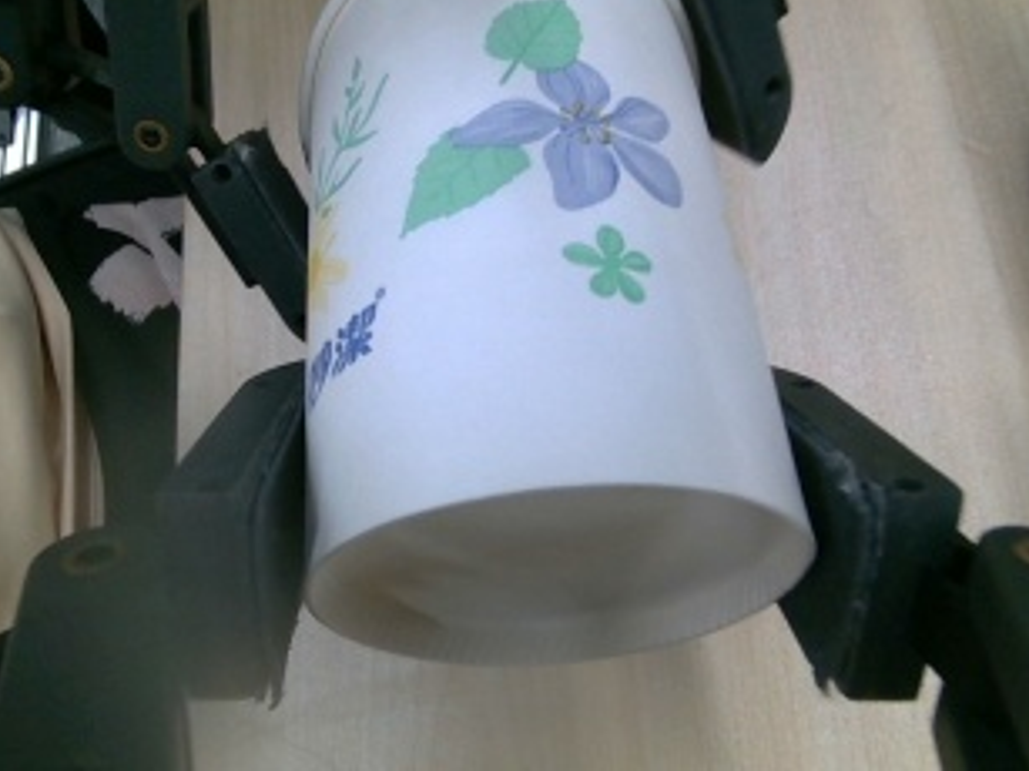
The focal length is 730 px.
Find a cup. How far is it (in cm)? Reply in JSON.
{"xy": [558, 521], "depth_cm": 6.1}
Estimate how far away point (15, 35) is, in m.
0.10
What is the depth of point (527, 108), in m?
0.07
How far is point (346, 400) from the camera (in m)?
0.07
